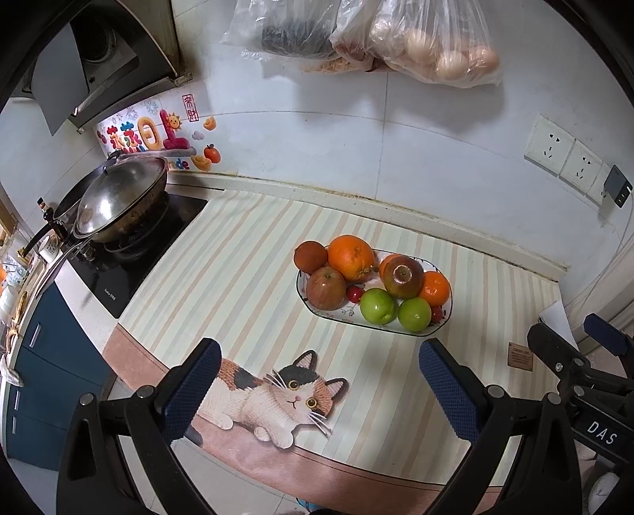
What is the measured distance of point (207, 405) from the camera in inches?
12.25

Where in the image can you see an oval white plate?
(400, 329)

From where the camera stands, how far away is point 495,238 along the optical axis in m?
0.432

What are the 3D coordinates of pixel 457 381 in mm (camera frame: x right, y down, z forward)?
(52, 42, 73)

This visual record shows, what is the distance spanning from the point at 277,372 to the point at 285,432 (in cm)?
9.5

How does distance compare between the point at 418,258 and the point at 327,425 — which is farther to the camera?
the point at 418,258

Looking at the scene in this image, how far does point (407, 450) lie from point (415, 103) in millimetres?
535

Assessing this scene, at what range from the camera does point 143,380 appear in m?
0.328

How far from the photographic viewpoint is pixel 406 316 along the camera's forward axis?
0.338 metres

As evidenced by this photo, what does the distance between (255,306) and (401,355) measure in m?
0.261

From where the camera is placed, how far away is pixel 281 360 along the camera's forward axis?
1.178ft

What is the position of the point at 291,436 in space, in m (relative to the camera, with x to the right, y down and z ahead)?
(-0.038, 0.241, 0.287)

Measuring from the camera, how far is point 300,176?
1.741ft

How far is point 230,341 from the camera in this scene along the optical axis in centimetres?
37.9

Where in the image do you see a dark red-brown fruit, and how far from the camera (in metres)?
(310, 256), 0.388 metres

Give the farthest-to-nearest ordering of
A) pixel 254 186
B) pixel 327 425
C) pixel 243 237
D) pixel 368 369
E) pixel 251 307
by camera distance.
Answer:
pixel 254 186 > pixel 243 237 > pixel 251 307 > pixel 368 369 > pixel 327 425

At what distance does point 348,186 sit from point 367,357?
349mm

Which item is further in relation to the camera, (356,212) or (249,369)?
(356,212)

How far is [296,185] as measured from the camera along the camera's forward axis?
55.2cm
